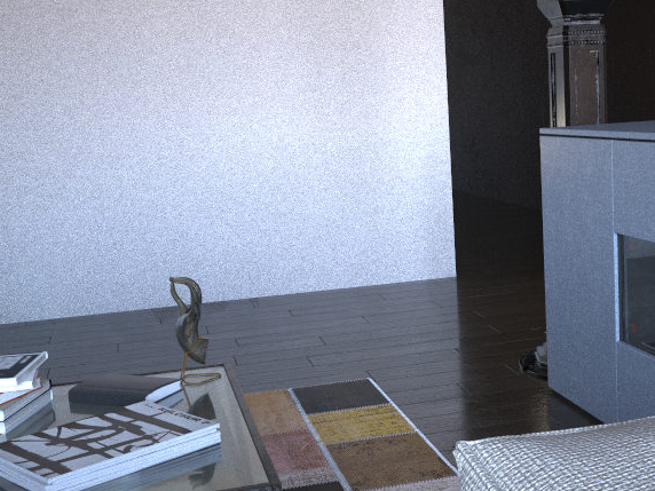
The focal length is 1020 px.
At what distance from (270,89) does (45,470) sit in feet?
12.0

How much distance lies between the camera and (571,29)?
3.26m

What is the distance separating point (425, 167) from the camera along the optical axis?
17.2 ft

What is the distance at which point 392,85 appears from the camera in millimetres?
5149

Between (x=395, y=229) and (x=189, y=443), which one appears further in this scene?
(x=395, y=229)

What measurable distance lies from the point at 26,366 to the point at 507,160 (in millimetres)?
7038

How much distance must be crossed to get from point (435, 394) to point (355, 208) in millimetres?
2046

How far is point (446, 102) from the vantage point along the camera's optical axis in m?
5.21

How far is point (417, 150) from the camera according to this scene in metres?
5.22

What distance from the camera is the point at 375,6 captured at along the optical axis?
5084 mm

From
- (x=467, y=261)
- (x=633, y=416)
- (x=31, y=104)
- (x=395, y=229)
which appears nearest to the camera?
(x=633, y=416)

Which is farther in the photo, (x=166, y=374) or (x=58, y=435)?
(x=166, y=374)

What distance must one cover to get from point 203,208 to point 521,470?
4289 mm

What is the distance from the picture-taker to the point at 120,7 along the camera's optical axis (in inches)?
191

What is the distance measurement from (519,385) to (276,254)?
2.09 meters

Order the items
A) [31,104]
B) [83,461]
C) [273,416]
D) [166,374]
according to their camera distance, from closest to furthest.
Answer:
[83,461]
[166,374]
[273,416]
[31,104]

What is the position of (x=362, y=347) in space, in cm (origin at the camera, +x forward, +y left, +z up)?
(397, -14, -40)

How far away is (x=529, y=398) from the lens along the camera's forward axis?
3.14 m

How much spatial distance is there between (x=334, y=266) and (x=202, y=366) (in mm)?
3011

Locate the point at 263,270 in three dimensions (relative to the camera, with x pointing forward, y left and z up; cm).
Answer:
(514, 32, -13)

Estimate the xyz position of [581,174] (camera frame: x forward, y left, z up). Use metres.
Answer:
(2.82, -0.72, 0.20)

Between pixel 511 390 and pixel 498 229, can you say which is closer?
pixel 511 390

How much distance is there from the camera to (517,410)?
304 cm
